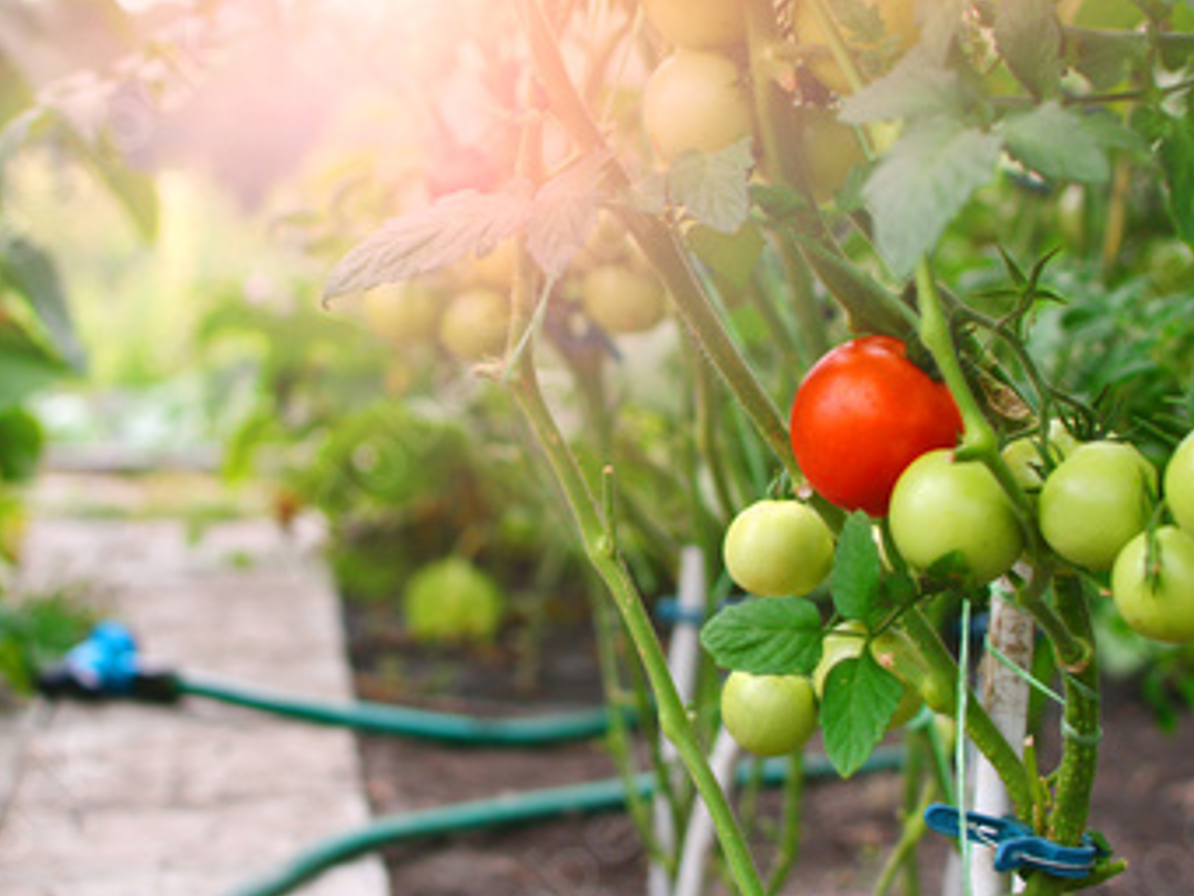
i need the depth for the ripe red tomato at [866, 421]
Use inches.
Approximately 25.6 inches.

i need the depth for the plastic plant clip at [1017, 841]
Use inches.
Approximately 26.7 inches.

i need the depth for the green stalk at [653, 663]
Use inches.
Approximately 28.7 inches.

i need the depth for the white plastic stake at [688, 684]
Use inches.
Approximately 51.8 inches.

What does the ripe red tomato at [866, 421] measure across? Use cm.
Approximately 5.7 centimetres.

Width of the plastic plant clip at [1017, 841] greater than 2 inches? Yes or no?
No.

